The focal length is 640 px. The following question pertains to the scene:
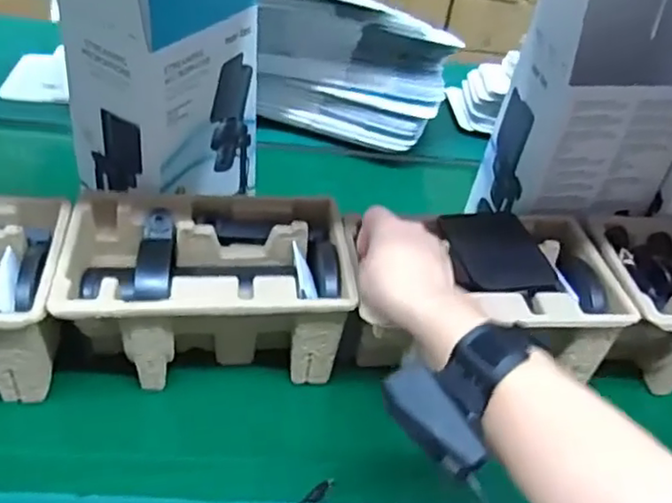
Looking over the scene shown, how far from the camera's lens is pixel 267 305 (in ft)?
1.570

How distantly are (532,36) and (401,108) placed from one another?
0.256 meters

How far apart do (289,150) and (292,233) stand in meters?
0.370

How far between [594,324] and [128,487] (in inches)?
16.48

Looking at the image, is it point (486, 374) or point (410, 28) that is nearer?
point (486, 374)

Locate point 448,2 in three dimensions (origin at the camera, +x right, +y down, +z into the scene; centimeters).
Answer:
(34.0, -75.6, 192.8)

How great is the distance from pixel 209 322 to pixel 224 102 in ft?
0.731

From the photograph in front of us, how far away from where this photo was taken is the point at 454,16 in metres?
1.957

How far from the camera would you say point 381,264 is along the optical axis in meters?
0.442

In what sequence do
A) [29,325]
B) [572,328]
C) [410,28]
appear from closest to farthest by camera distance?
[29,325] < [572,328] < [410,28]

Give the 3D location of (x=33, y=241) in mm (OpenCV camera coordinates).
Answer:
(-249, -8, 523)

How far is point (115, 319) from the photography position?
0.473 meters

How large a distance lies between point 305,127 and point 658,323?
1.715 feet

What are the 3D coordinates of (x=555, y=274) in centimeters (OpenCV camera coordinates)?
(18.7, 1.9, 54.1)

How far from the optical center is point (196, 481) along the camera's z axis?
0.572 m

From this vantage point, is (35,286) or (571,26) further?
(571,26)

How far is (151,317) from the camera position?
0.471 m

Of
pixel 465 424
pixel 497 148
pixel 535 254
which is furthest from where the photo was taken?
pixel 497 148

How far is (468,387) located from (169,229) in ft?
0.952

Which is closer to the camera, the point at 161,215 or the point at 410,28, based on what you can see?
the point at 161,215

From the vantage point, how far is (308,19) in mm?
803

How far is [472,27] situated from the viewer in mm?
1955

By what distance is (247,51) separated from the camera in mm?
609
